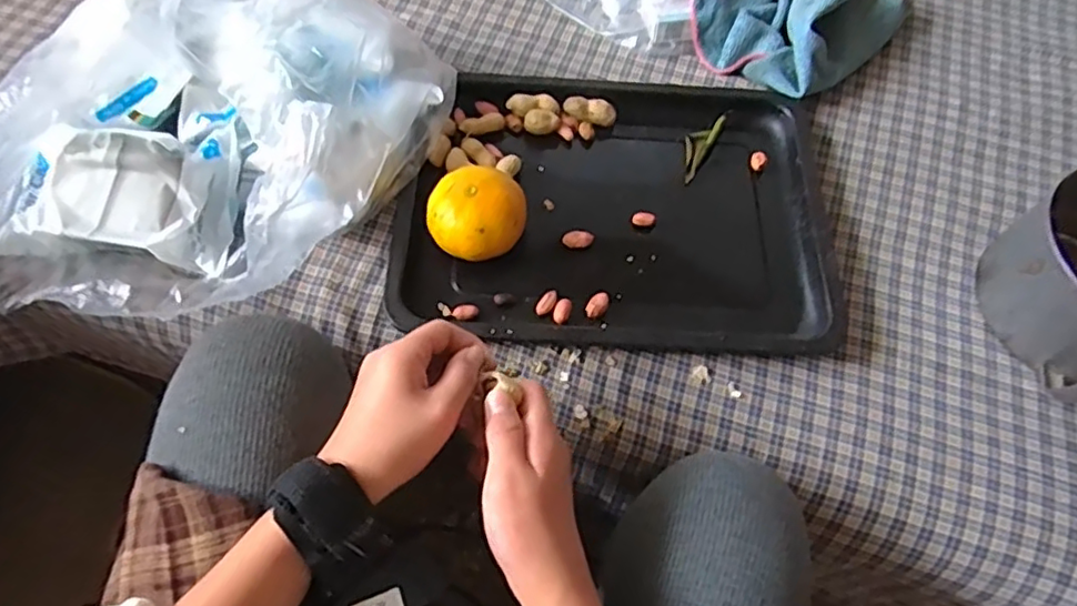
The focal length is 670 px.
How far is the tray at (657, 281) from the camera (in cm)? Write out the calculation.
Endpoints: (392, 220), (833, 246)
Actual span ≈ 31.9 cm
Span in pixels = √((833 − 392)² + (246 − 220)²) = 442 px
Distance from the camera = focal length × actual span / span in pixels = 670 × 31.9 / 442 = 48.4 cm
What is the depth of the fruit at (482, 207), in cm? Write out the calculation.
Endpoints: (426, 213), (526, 213)
Actual span ≈ 6.8 cm
Span in pixels = 526 − 426 = 100 px
Distance from the camera = focal length × actual span / span in pixels = 670 × 6.8 / 100 = 45.6 cm
